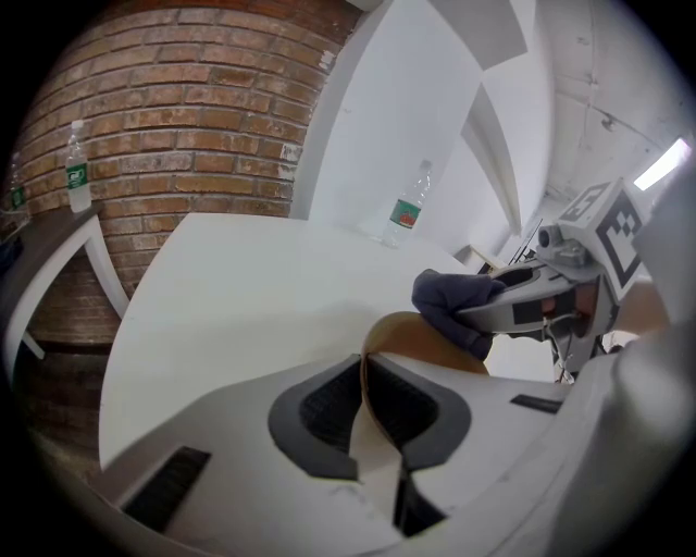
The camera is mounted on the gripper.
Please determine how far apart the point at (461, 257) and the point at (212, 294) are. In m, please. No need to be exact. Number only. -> 1.84
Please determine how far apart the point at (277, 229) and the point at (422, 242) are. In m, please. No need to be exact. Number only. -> 0.49
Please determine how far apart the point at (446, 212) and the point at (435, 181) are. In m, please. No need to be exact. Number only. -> 0.55
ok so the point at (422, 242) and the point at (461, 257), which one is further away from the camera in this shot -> point at (461, 257)
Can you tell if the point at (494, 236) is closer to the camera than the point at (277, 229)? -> no
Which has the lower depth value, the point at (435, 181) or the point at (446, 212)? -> point at (435, 181)
